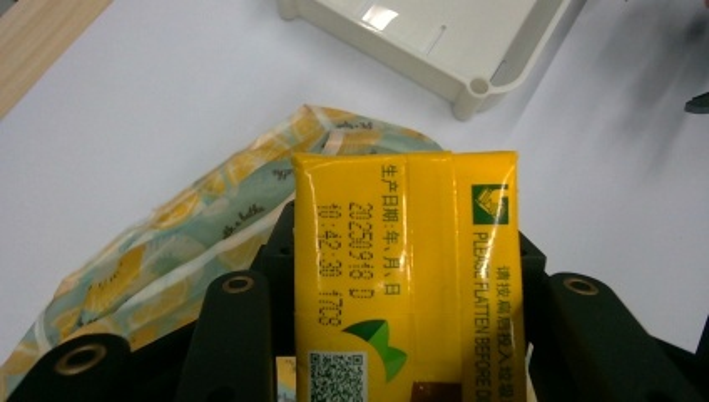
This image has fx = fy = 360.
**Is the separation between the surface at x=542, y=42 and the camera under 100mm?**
No

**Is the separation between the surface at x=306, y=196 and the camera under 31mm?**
No

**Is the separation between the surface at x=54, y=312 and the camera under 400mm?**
Yes

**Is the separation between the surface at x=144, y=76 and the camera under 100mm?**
No

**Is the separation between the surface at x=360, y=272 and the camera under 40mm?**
No

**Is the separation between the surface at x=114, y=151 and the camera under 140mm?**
No

